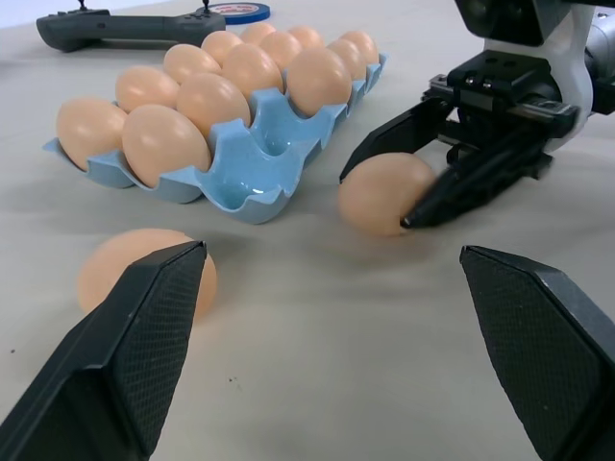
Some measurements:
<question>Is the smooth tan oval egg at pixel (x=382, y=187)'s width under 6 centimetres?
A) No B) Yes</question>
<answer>B) Yes</answer>
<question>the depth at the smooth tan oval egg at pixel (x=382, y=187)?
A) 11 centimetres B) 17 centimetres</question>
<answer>B) 17 centimetres</answer>
